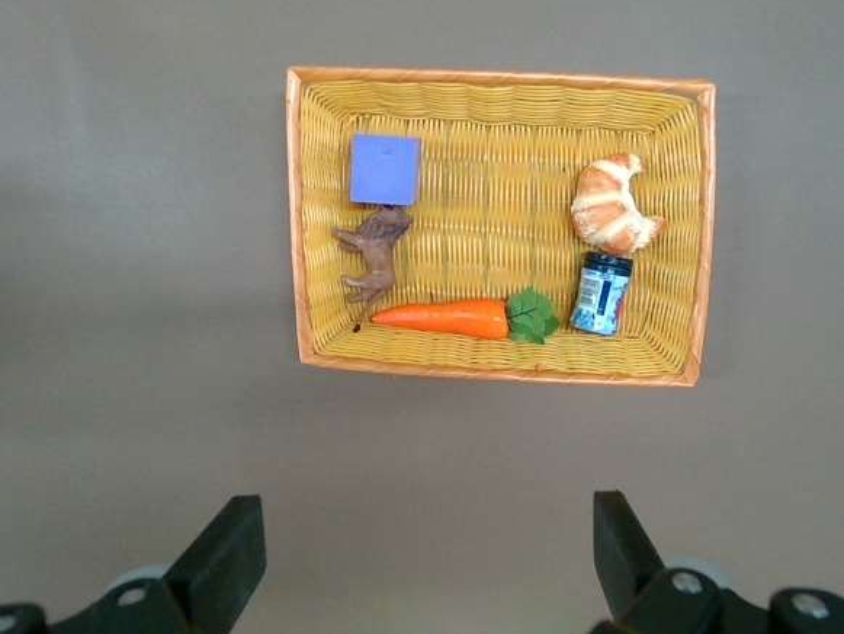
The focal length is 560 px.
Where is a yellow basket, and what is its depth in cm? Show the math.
Pixel: (509, 140)
Edge pixels: (291, 218), (712, 233)
Apparent span = √((712 - 291)² + (233 - 218)²) = 421 px
Real span ≈ 39.6 cm
Depth = focal length · real span / apparent span = 560 · 39.6 / 421 = 52.7 cm
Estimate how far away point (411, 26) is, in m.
0.563
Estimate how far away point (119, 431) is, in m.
0.638
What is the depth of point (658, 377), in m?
0.548
